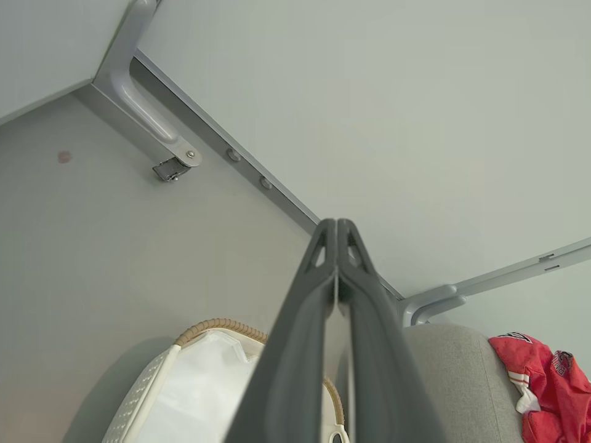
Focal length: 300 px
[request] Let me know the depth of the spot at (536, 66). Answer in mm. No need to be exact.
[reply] 430 mm
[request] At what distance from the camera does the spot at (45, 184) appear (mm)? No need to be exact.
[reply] 471 mm
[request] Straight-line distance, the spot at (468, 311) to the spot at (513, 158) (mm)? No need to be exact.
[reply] 550 mm
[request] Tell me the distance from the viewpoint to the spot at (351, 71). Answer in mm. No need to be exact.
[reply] 520 mm
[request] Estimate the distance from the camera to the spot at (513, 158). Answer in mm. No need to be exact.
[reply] 547 mm
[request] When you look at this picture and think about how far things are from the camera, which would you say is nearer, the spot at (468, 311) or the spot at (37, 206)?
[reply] The spot at (37, 206)
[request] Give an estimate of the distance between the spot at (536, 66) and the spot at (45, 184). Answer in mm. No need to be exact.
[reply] 791 mm
